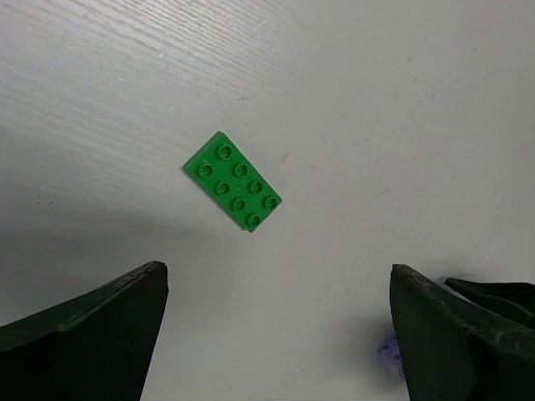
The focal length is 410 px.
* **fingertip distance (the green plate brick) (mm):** 121
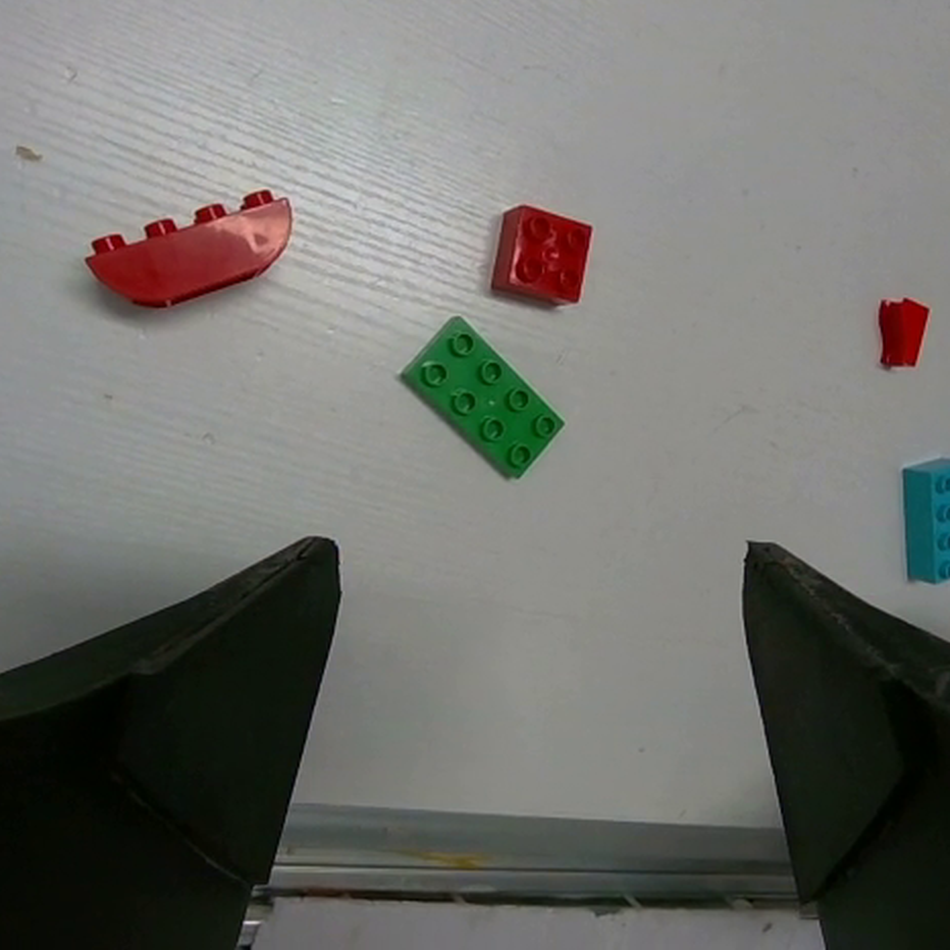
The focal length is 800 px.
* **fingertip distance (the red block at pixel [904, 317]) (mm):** 328
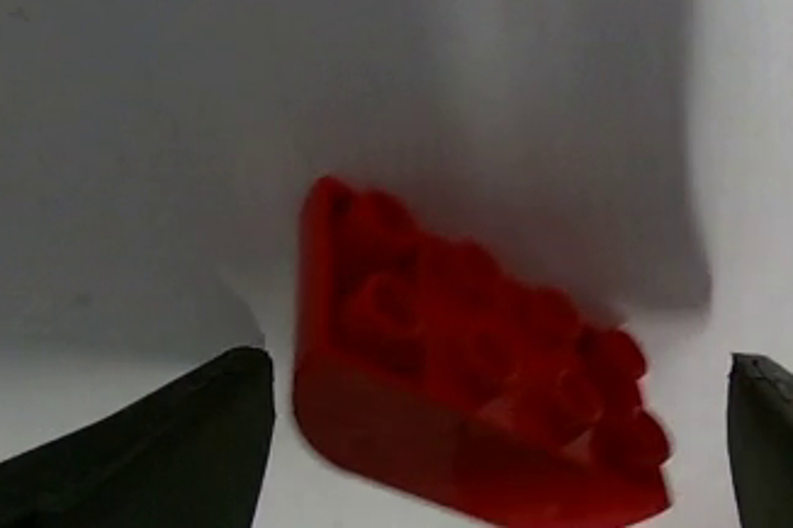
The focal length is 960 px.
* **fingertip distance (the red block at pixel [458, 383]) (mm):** 27
